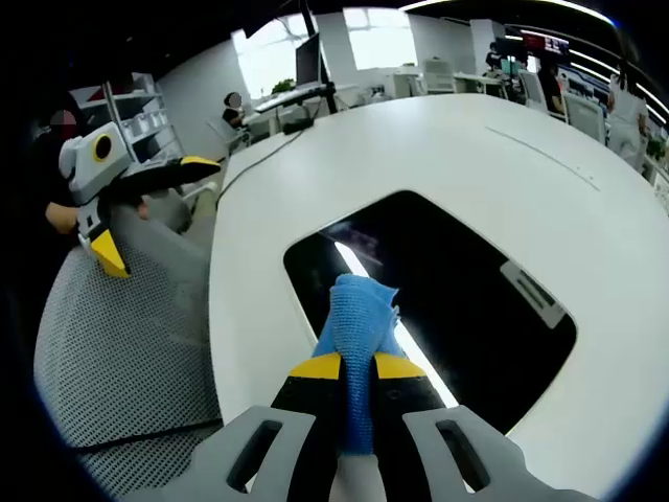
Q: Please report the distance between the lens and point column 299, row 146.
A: 440 millimeters
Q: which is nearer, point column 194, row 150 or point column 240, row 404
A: Point column 240, row 404
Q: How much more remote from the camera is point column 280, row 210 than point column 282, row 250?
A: 52 millimeters
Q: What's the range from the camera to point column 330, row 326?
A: 114 millimeters
